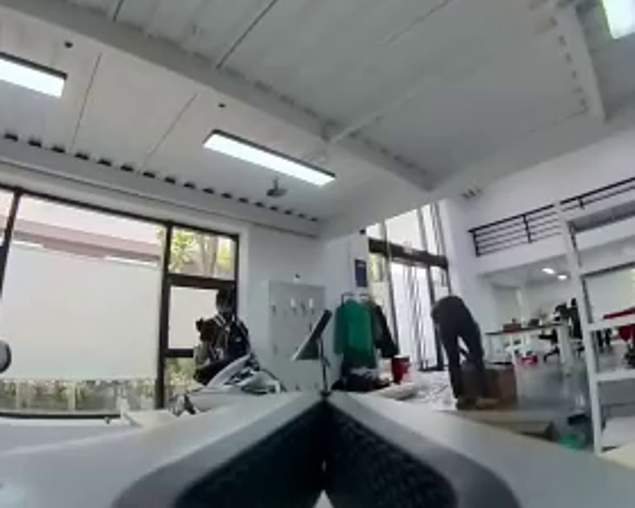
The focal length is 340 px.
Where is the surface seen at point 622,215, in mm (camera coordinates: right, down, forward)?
(2329, -253, 2065)

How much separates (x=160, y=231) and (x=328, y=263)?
7.834ft

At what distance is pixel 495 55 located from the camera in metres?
1.924

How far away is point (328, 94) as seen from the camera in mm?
2354

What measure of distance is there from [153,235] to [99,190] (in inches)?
31.49

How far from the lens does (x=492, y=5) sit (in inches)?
61.15

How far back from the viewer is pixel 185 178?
137.97 inches

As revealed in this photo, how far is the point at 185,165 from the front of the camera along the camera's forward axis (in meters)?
3.229

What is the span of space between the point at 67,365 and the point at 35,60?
2636 millimetres

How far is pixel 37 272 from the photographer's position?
279.6 centimetres

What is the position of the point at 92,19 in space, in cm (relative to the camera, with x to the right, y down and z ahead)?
(-127.4, -127.3, 146.0)

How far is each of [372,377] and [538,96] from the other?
3955 millimetres

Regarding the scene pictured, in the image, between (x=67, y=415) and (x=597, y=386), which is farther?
(x=67, y=415)

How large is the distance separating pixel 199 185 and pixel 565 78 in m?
3.678

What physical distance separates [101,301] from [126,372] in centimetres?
75.7

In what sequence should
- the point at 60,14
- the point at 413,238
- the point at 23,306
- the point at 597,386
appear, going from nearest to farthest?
the point at 60,14 → the point at 597,386 → the point at 23,306 → the point at 413,238

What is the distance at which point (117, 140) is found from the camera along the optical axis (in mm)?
2703

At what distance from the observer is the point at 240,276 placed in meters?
4.124

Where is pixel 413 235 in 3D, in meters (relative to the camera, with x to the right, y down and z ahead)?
(1.679, -0.310, 5.857)

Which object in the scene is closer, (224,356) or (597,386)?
(597,386)

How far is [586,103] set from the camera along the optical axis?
7.678ft

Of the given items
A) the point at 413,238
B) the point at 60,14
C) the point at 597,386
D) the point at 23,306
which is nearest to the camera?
the point at 60,14

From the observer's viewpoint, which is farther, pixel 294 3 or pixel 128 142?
pixel 128 142
